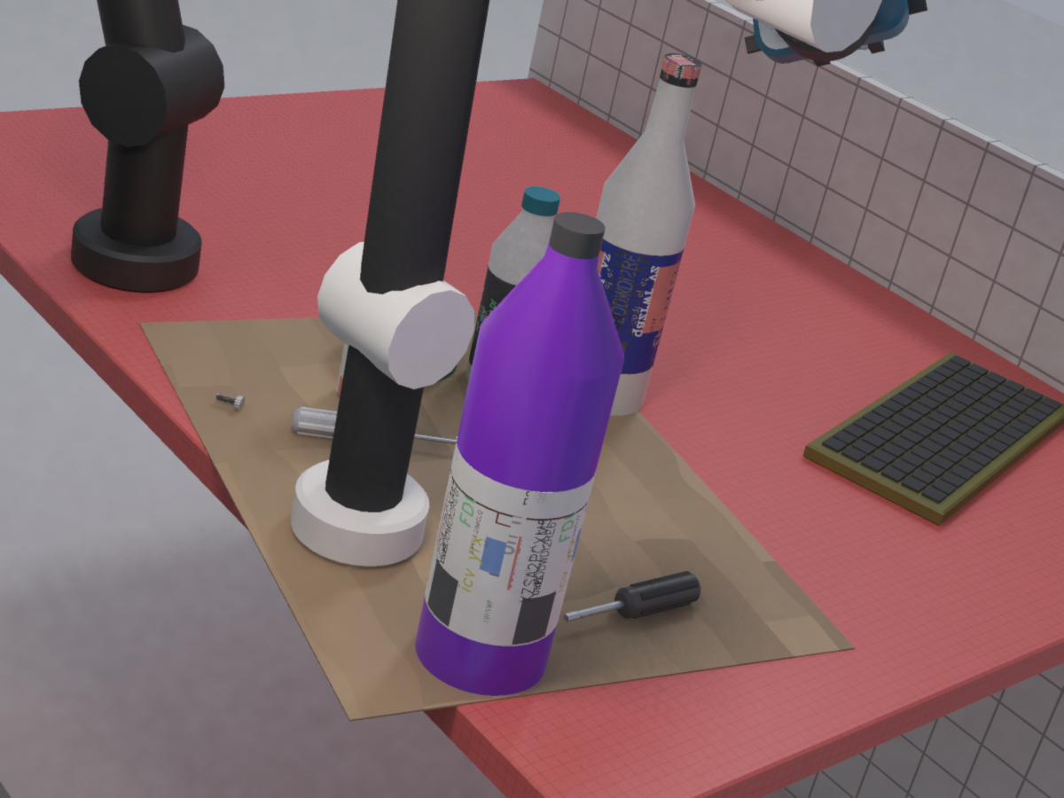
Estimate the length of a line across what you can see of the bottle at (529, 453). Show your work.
Physical span ≈ 8.6 cm
Edges: (456, 438), (596, 467)
Span in pixels = sqrt((596 - 456)^2 + (467 - 438)^2) = 143 px
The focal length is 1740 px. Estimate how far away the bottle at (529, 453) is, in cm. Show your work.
Distance from the camera = focal length * physical span / span in pixels = 1740 * 8.6 / 143 = 104.6 cm
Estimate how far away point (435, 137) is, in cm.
107.1
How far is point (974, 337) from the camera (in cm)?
176.9
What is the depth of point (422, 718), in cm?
207.6
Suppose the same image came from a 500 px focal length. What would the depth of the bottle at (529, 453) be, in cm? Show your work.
Distance from the camera = focal length * physical span / span in pixels = 500 * 8.6 / 143 = 30.1 cm
